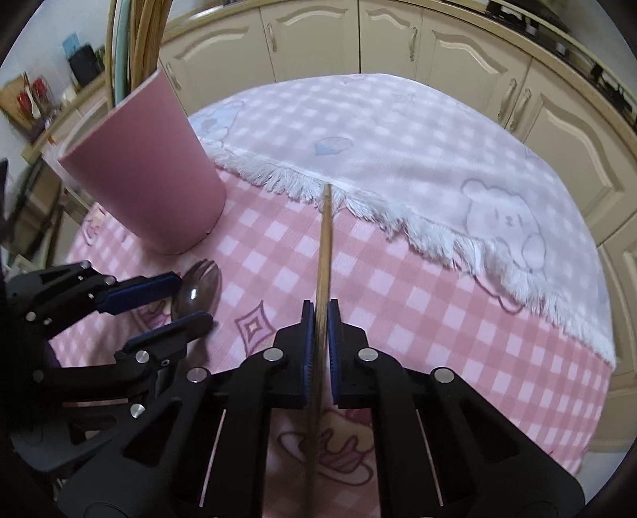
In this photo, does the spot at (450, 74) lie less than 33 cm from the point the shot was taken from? no
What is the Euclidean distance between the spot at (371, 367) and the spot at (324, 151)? 158 mm
